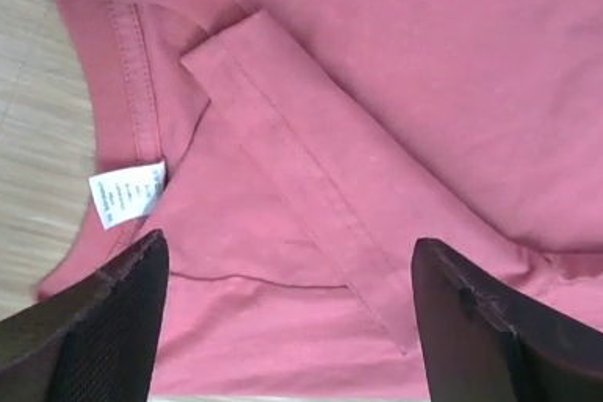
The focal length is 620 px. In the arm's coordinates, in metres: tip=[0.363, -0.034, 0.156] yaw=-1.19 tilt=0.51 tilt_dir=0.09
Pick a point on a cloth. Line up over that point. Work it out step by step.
Cloth: pixel (492, 24)
Spot straight below the gripper: (247, 96)
Offset right in the image ≈ 0.112 m
Offset up in the image ≈ 0.029 m
Image right, in the arm's axes = (cos(yaw), sin(yaw)) = (cos(-1.19), sin(-1.19)) = (0.372, -0.928)
Image up, in the arm's axes = (-sin(yaw), cos(yaw)) = (0.928, 0.372)
Move = offset right × image right + offset up × image up = 0.112 × (0.372, -0.928) + 0.029 × (0.928, 0.372) = (0.069, -0.093) m
Goal = tip + move = (0.363, -0.034) + (0.069, -0.093) = (0.432, -0.127) m
Distance to move = √(0.069² + (-0.093)²) = 0.116 m
Lined up before moving (within 0.02 m)? 0.116 ≥ 0.02, so no
